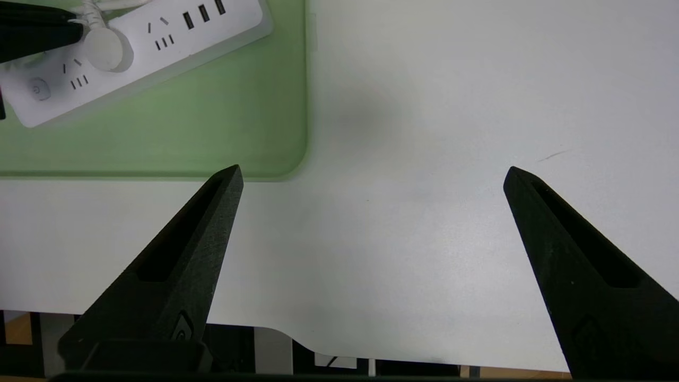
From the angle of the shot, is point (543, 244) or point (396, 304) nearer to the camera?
point (543, 244)

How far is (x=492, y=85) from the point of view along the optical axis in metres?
0.278

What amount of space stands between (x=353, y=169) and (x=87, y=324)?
24.1cm

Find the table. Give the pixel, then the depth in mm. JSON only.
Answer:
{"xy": [425, 212], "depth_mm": 295}

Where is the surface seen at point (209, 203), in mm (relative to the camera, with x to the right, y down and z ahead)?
(-42, 3, 109)

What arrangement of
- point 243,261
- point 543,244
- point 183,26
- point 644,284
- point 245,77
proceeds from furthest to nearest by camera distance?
point 243,261 > point 245,77 > point 183,26 > point 543,244 > point 644,284

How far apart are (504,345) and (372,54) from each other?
0.275 metres

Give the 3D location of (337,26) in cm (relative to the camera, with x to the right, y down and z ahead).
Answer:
(-0.5, -14.0, 28.8)

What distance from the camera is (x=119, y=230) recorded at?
0.333 meters

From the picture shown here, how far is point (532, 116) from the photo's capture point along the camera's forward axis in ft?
0.906

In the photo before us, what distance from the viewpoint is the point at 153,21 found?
266 millimetres

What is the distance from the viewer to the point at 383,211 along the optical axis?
0.982 ft

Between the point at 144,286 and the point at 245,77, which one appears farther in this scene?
the point at 245,77

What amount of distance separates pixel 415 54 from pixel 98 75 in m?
0.259

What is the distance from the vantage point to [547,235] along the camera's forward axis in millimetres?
92

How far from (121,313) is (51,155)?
355mm

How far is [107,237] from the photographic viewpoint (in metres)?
0.336

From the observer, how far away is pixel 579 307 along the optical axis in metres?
0.077
